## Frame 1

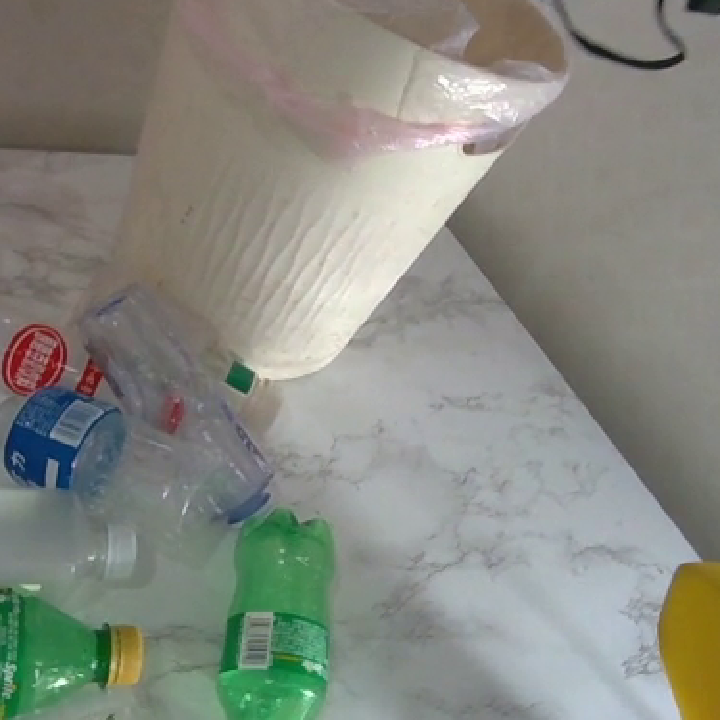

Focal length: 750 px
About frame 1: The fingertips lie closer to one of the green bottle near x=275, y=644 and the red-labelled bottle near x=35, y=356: the green bottle.
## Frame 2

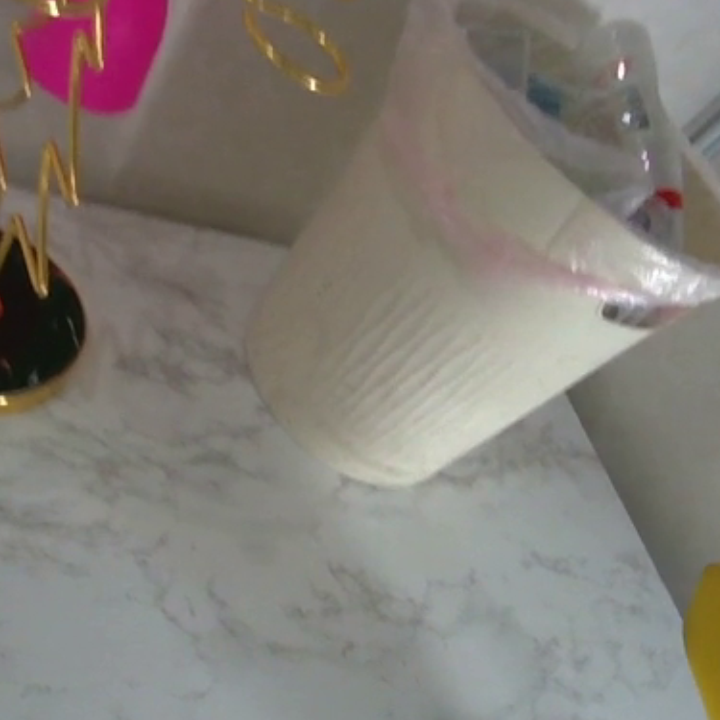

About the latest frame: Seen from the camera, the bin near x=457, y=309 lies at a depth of 18.5 inches.
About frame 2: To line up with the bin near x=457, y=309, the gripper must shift right.
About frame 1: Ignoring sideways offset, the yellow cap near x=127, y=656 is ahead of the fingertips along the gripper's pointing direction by 7.5 inches.
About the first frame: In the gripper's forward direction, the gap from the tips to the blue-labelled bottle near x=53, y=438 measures 11.0 inches.
